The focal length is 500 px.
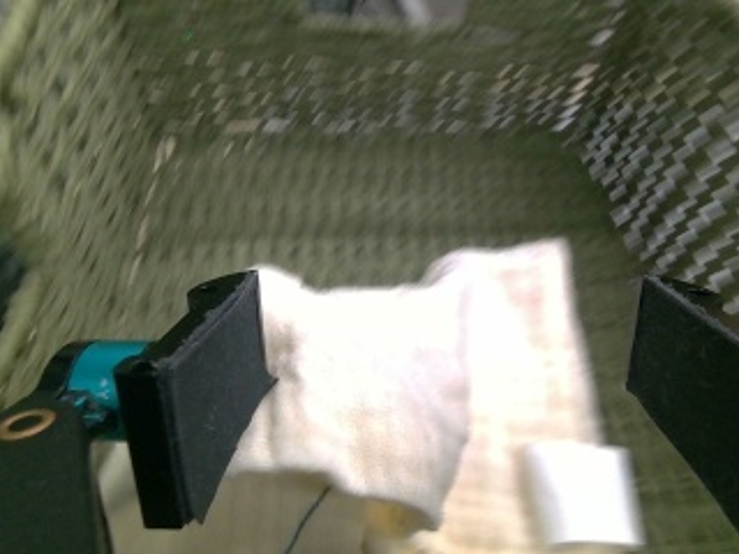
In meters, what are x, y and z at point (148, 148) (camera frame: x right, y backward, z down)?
(-0.116, -0.272, -0.068)

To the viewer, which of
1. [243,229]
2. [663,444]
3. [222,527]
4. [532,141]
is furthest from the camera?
[532,141]

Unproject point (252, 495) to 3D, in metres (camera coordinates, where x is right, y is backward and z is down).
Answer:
(-0.042, -0.182, 0.078)

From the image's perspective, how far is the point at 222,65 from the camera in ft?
0.853

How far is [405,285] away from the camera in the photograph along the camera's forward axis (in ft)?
0.783

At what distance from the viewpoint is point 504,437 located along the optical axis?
186mm

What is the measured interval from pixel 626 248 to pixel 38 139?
10.21 inches

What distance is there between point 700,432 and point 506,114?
0.255 meters

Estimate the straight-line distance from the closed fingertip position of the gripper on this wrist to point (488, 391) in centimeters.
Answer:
9.4

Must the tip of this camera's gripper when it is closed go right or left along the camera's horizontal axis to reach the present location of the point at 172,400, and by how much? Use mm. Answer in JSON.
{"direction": "left", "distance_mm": 42}

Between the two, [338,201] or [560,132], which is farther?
[560,132]

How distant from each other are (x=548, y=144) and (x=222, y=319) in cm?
27.3

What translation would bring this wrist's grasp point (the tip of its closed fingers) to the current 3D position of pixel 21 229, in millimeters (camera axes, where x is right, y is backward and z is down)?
(-112, -31, -21)

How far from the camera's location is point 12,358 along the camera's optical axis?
0.143 m

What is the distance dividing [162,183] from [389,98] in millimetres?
131

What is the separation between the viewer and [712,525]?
18.1 centimetres

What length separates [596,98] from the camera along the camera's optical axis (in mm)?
285

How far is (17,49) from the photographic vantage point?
0.479 ft

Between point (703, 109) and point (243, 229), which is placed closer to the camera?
point (703, 109)

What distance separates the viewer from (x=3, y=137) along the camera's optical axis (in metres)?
0.135

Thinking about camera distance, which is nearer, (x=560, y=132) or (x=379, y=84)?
(x=379, y=84)

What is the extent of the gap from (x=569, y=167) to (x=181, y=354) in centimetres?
27.7

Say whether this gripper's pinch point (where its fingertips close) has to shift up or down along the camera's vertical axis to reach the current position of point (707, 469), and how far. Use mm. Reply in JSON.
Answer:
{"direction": "down", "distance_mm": 22}

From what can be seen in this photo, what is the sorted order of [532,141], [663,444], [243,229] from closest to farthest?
[663,444]
[243,229]
[532,141]

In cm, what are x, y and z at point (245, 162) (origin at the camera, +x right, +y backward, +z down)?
(-6.8, -28.3, -6.4)

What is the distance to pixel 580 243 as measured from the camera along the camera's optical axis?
26.0 cm

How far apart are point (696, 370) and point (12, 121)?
0.171 m
